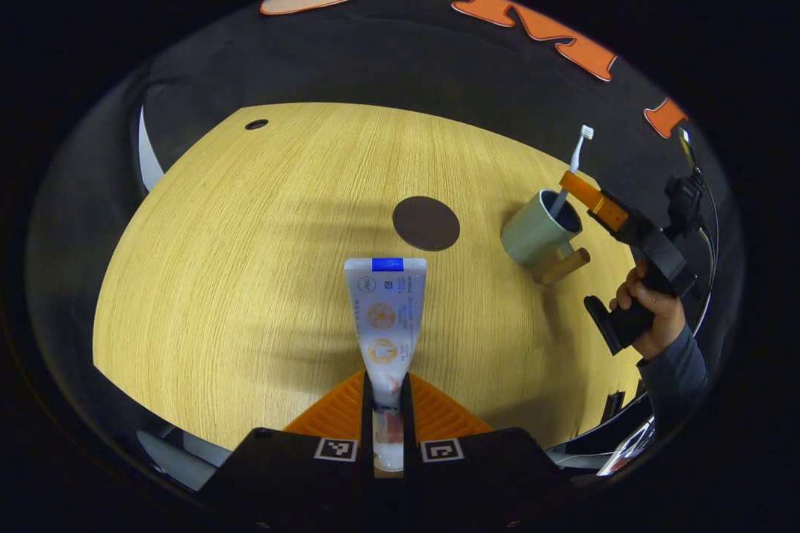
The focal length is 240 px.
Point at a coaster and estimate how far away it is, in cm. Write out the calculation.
Pixel: (426, 223)
Edge pixels: (394, 207), (457, 239)
Size in pixels = sqrt((457 - 394)^2 + (239 - 207)^2) = 71 px
True size: about 10.3 cm
Distance = focal length * true size / size in pixels = 240 * 10.3 / 71 = 34.8 cm
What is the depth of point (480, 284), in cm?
29.9
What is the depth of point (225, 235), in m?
0.279
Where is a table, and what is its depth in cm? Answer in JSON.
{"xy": [244, 261], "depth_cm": 26.7}
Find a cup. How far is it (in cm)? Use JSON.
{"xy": [535, 228], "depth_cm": 26.7}
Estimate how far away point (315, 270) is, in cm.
27.6
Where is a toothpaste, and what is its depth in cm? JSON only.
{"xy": [386, 310], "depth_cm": 12.0}
